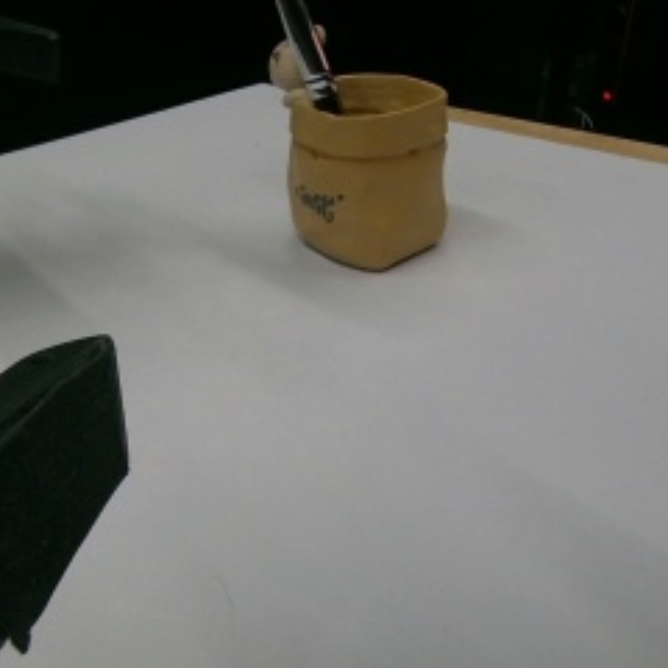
### Can you tell whether the tan sack-shaped holder is broader than 0.04 m? (Y/N)
Y

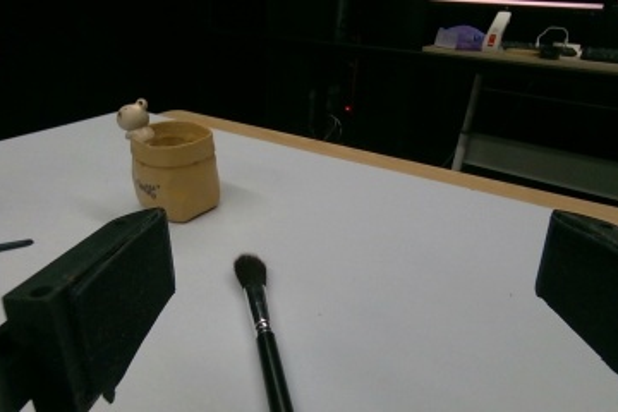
### Can you tell whether the tan bag-shaped cup is broader than 0.15 m? (Y/N)
N

